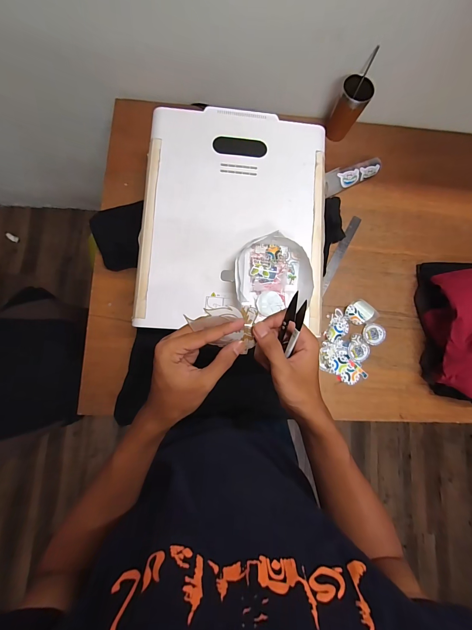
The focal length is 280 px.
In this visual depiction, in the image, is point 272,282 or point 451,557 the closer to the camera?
point 272,282

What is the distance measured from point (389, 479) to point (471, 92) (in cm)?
172.2

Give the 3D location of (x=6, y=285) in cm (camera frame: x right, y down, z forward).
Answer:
(-122.6, -16.0, 149.2)

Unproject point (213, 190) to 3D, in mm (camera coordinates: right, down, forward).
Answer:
(-50, -276, 620)

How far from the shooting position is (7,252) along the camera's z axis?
1.52 metres

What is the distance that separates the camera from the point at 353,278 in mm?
814

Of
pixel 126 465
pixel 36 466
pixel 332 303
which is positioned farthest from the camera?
pixel 36 466

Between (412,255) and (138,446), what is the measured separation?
0.87 meters

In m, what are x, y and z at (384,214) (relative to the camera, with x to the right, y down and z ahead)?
(0.442, -0.299, 0.829)

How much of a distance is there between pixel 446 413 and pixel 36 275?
1.89 m

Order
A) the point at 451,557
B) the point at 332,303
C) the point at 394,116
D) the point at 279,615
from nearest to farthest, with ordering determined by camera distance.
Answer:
the point at 279,615
the point at 332,303
the point at 394,116
the point at 451,557

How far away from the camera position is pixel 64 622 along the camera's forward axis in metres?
0.26

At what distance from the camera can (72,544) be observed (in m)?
0.31

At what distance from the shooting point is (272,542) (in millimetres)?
285

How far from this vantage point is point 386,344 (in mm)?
779

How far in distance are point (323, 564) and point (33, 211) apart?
195.1 centimetres

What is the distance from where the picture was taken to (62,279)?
1499 millimetres

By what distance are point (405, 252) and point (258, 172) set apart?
506mm

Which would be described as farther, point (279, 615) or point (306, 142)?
point (306, 142)

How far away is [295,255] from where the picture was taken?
1.990 feet

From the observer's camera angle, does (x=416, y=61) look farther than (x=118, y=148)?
Yes

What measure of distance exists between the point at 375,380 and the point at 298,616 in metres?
0.65

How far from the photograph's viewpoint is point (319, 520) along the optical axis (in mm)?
332
